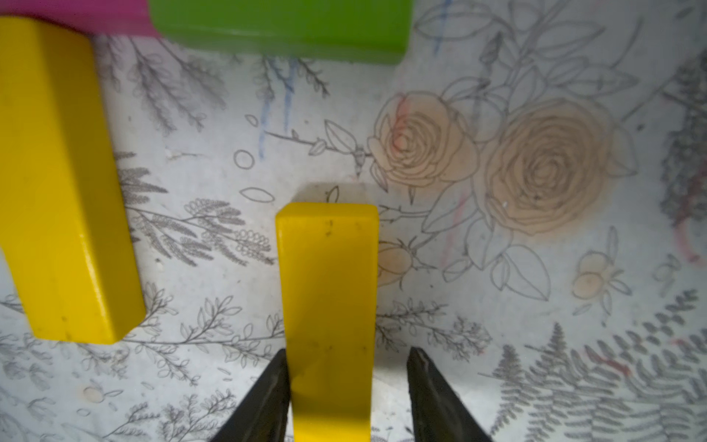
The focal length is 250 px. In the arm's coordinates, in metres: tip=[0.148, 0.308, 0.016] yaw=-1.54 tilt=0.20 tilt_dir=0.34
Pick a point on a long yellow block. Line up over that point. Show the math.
Long yellow block: at (64, 237)
Where the gripper would land: (351, 362)
Error right in the picture ≈ -0.088 m
Error up in the picture ≈ 0.049 m
Picture right, in the arm's axes = (cos(yaw), sin(yaw)) = (cos(-1.54), sin(-1.54)) = (0.031, -1.000)
Picture up, in the arm's axes = (-sin(yaw), cos(yaw)) = (1.000, 0.031)
Move = error right × picture right + error up × picture up = -0.088 × (0.031, -1.000) + 0.049 × (1.000, 0.031) = (0.046, 0.090) m
Target = tip + move = (0.148, 0.308) + (0.046, 0.090) = (0.194, 0.398) m
Length of the move = √(0.046² + 0.090²) = 0.101 m
Lined up before the move (within 0.02 m)? 0.101 ≥ 0.02, so no
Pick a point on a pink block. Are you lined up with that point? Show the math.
Pink block: at (89, 16)
Where the gripper would land: (351, 362)
Error right in the picture ≈ -0.063 m
Error up in the picture ≈ 0.101 m
Picture right, in the arm's axes = (cos(yaw), sin(yaw)) = (cos(-1.54), sin(-1.54)) = (0.031, -1.000)
Picture up, in the arm's axes = (-sin(yaw), cos(yaw)) = (1.000, 0.031)
Move = error right × picture right + error up × picture up = -0.063 × (0.031, -1.000) + 0.101 × (1.000, 0.031) = (0.099, 0.066) m
Target = tip + move = (0.148, 0.308) + (0.099, 0.066) = (0.247, 0.374) m
Length of the move = √(0.099² + 0.066²) = 0.119 m
Lined up (within 0.02 m)? 0.119 ≥ 0.02, so no
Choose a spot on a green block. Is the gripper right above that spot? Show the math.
Green block: at (335, 30)
Where the gripper would land: (351, 362)
Error right in the picture ≈ -0.004 m
Error up in the picture ≈ 0.098 m
Picture right, in the arm's axes = (cos(yaw), sin(yaw)) = (cos(-1.54), sin(-1.54)) = (0.031, -1.000)
Picture up, in the arm's axes = (-sin(yaw), cos(yaw)) = (1.000, 0.031)
Move = error right × picture right + error up × picture up = -0.004 × (0.031, -1.000) + 0.098 × (1.000, 0.031) = (0.098, 0.007) m
Target = tip + move = (0.148, 0.308) + (0.098, 0.007) = (0.246, 0.315) m
Length of the move = √(0.098² + 0.007²) = 0.098 m
Lined up (within 0.02 m)? 0.098 ≥ 0.02, so no
